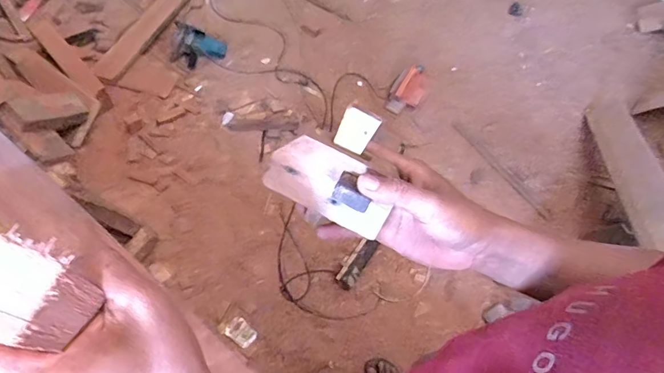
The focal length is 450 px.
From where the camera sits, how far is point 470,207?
36.8 centimetres

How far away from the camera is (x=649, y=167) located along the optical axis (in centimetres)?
153.7

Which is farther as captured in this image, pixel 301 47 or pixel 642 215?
pixel 301 47

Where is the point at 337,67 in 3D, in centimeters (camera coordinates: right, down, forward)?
(2.7, -59.6, 224.1)

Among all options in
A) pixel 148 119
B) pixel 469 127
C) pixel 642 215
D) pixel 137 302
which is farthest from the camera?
pixel 469 127

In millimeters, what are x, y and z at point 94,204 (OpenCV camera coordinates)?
(-668, 51, 1263)

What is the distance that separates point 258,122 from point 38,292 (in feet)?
6.290

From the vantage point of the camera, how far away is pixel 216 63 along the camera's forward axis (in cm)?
221.7

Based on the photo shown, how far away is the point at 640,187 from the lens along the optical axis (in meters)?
1.510

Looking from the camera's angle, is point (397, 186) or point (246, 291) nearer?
point (397, 186)

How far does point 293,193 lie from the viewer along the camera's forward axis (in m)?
0.385

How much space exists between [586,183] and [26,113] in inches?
90.44

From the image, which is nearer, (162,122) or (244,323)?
(244,323)

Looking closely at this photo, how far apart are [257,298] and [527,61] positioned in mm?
1898

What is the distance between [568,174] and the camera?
206.9 cm

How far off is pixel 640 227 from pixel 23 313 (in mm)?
1688

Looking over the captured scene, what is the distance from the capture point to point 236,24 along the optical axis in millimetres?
2419

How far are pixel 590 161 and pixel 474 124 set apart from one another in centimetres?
56.4

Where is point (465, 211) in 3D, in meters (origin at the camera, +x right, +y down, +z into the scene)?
(0.107, 0.020, 0.360)

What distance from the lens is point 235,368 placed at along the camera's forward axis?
2.647ft

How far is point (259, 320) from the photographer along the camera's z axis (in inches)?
62.94

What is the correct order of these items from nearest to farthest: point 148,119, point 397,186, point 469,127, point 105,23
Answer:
point 397,186 < point 148,119 < point 469,127 < point 105,23

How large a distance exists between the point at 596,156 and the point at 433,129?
789mm
